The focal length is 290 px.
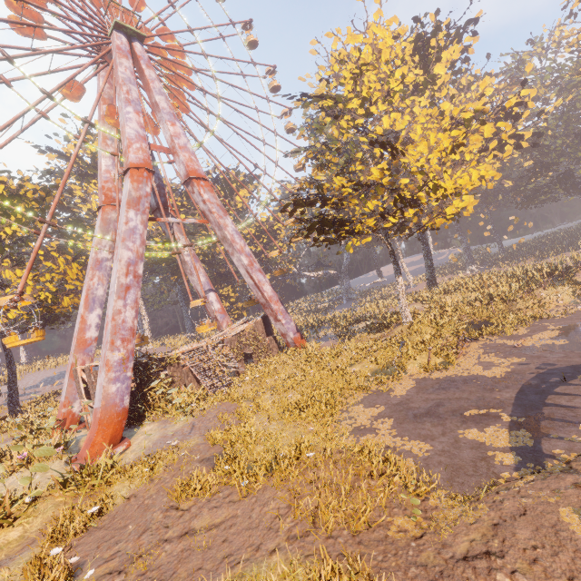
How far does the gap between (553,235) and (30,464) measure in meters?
73.2

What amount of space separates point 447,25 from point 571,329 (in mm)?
33822

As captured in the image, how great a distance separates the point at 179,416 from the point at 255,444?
7.23m

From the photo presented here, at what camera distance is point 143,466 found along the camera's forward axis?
10250mm

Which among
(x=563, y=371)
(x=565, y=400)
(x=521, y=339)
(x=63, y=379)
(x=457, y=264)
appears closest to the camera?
(x=565, y=400)

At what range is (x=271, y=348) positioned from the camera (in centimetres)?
2569

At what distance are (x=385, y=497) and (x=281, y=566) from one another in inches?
105

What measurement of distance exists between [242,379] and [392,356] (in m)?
9.79

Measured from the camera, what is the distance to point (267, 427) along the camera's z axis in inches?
463

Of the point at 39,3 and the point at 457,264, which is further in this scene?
the point at 457,264

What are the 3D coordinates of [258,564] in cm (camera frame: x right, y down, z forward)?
(-62, 525, 557)

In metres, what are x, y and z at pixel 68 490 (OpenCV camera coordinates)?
(-7.57, 6.83, 9.91)

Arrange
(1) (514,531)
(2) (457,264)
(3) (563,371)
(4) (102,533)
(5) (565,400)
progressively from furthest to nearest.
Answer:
(2) (457,264), (3) (563,371), (5) (565,400), (4) (102,533), (1) (514,531)

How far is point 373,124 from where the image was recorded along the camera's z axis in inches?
731

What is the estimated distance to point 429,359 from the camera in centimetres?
1484

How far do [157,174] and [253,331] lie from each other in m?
16.3

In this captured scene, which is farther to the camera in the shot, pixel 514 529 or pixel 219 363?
pixel 219 363

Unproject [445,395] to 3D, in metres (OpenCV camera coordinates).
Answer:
(6.17, 4.18, 11.59)

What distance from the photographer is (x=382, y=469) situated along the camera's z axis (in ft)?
25.5

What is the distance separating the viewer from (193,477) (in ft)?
28.7

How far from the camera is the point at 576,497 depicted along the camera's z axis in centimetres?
524

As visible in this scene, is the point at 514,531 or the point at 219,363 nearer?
the point at 514,531

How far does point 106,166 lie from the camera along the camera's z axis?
22.7m
